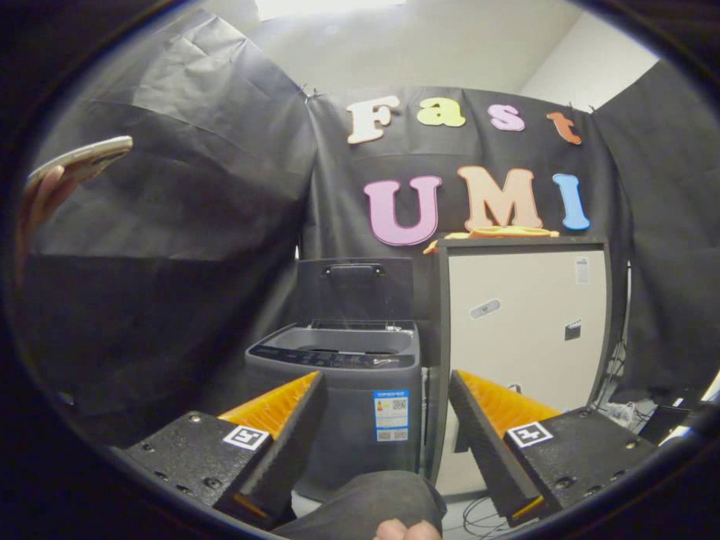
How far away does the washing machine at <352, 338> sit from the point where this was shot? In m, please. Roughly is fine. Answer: Its depth is about 0.67 meters.
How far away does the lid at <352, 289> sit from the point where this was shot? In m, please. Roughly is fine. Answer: Its depth is about 0.71 meters.
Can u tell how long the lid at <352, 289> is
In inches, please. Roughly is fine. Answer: Roughly 13 inches.
